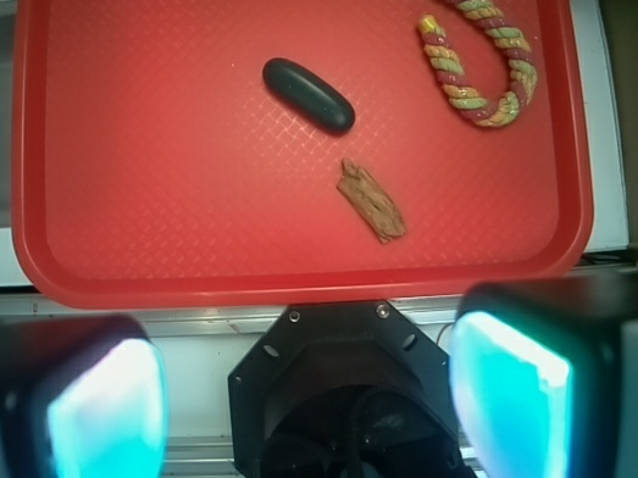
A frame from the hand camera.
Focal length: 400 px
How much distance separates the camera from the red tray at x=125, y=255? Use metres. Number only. 0.28
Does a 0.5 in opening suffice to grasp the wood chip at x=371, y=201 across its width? no
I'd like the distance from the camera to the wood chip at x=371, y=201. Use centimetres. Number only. 28
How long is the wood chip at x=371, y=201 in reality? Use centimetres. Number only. 6
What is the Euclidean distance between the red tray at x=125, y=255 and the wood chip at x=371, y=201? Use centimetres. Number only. 18
